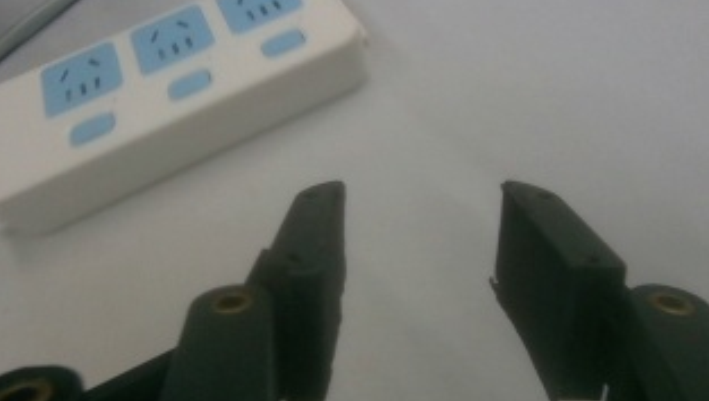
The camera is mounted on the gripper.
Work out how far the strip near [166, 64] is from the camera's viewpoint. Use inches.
around 8.4 inches

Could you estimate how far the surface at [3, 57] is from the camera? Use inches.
around 11.3 inches

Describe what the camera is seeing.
A white power strip with light blue socket panels lies on a plain pale surface at the upper left. Two dark gripper fingers reach in from the bottom of the view, held apart with nothing between them. Part of a grey cable-like thing shows in the top left corner.

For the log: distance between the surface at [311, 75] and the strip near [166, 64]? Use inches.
around 2.5 inches

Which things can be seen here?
A white and blue power strip, a grey cable-like thing, a pale surface and the dark gripper fingers are in view.

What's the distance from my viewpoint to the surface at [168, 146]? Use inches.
around 8.1 inches

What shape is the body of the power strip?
It is a long rectangular box.

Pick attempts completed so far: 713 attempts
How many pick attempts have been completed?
713 attempts

